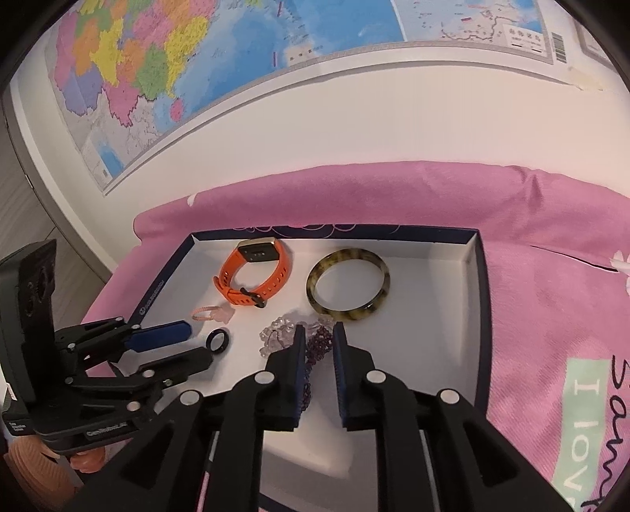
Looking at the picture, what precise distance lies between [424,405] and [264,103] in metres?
0.272

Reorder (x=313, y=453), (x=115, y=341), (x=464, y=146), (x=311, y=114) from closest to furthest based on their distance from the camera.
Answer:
1. (x=313, y=453)
2. (x=115, y=341)
3. (x=464, y=146)
4. (x=311, y=114)

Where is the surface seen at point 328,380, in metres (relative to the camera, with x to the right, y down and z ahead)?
(0.008, 0.065, 0.137)

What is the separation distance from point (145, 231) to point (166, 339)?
40.5cm

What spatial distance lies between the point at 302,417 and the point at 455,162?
237 mm

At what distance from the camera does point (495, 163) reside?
160mm

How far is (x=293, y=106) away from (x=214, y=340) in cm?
22.8

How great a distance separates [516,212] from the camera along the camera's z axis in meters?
0.160

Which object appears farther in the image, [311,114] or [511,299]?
[311,114]

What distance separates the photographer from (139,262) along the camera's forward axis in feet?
1.209

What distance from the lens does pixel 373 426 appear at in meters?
0.066

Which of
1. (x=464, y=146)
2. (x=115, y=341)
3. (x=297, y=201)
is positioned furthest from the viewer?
(x=297, y=201)

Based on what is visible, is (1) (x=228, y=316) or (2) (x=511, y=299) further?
(1) (x=228, y=316)

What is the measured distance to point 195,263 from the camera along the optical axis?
26.8 cm

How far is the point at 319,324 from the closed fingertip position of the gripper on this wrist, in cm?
2.2

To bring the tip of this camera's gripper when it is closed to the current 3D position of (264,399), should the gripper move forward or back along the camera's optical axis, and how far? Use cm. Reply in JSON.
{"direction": "back", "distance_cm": 5.9}

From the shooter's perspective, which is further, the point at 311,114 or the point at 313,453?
the point at 311,114

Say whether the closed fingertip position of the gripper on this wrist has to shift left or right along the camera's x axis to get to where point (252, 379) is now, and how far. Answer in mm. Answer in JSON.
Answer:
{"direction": "left", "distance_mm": 23}

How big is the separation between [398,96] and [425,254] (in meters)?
0.137

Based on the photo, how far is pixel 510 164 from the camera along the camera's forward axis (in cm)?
15.2

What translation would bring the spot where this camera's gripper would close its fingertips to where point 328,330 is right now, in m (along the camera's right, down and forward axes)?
(0.007, -0.001, 0.016)

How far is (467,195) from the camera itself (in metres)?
0.175

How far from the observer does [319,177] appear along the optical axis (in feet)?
0.767

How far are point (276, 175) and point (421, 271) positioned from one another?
0.192m

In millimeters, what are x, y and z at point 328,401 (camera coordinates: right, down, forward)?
(8, 76, 128)

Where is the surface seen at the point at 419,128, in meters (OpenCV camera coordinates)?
(0.091, -0.128, 0.172)

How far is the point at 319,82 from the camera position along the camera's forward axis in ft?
0.552
